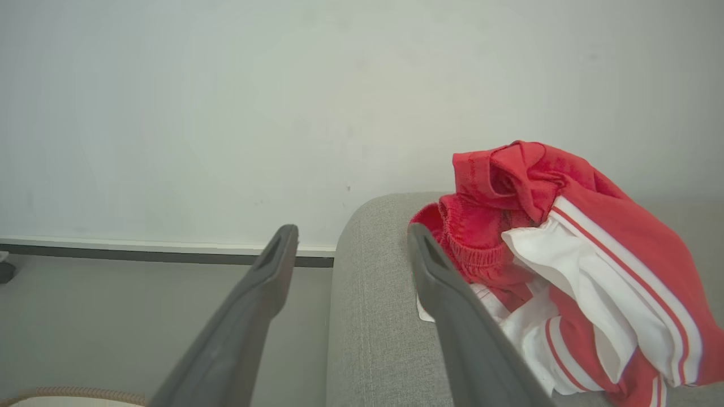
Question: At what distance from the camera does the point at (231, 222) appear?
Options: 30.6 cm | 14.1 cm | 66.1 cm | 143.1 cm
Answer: 66.1 cm

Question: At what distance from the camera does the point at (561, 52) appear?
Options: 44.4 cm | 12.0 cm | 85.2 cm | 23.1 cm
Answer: 44.4 cm

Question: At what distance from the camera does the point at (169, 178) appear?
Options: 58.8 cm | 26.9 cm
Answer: 58.8 cm

